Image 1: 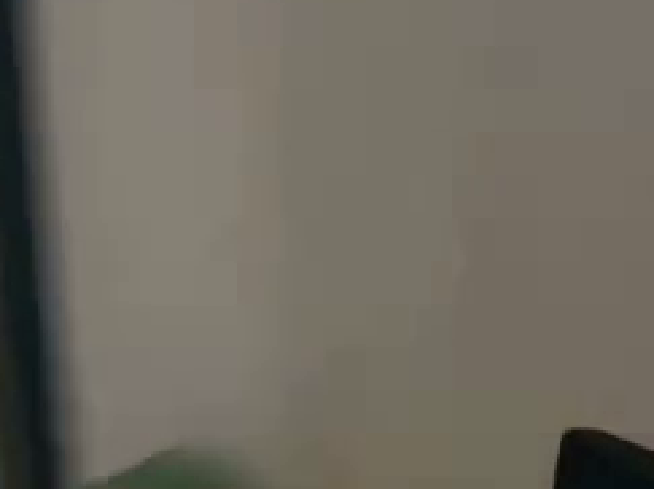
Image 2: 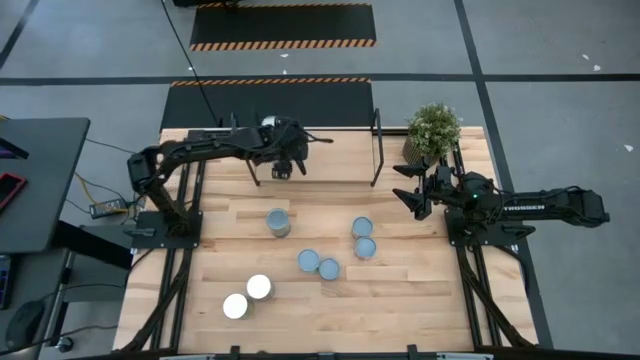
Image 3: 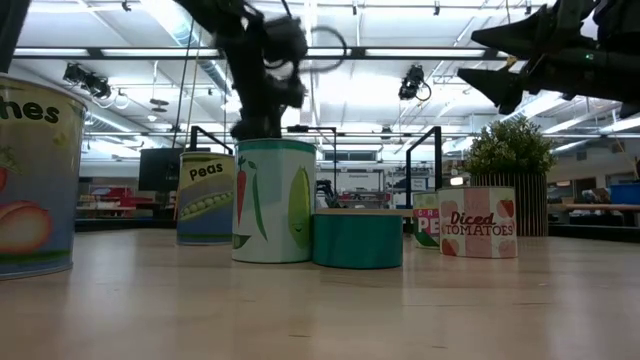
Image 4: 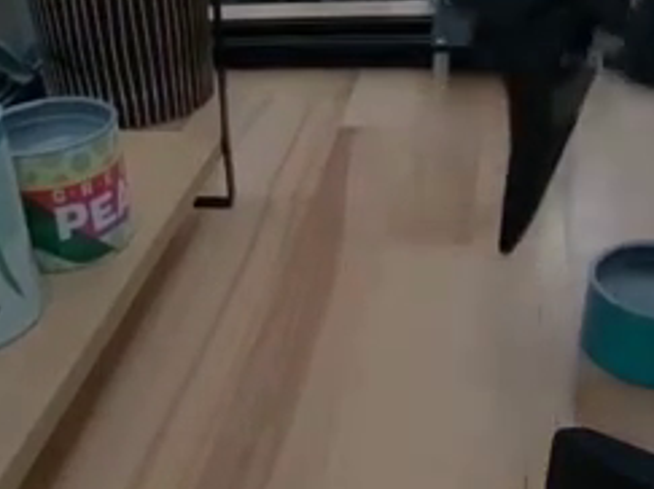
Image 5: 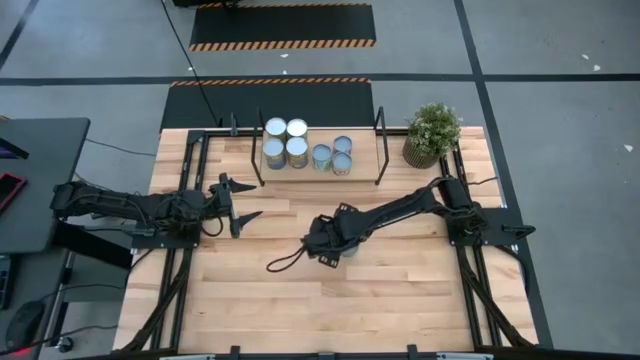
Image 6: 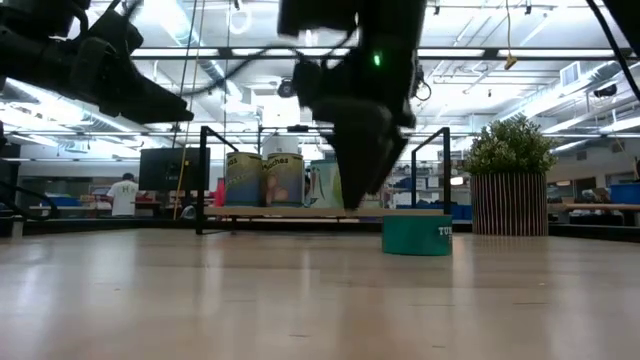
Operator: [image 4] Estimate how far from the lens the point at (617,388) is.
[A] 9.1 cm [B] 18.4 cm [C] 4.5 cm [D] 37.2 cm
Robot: D
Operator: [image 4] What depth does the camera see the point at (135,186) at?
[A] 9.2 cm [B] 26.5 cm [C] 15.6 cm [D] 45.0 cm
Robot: D
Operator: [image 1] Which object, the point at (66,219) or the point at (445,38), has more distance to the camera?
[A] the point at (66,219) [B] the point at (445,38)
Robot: A
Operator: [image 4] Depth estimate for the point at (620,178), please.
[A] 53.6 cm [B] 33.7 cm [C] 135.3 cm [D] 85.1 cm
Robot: A
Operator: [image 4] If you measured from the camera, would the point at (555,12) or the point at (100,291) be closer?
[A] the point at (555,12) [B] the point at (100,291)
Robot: A
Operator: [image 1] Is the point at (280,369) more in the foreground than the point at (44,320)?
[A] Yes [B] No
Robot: A
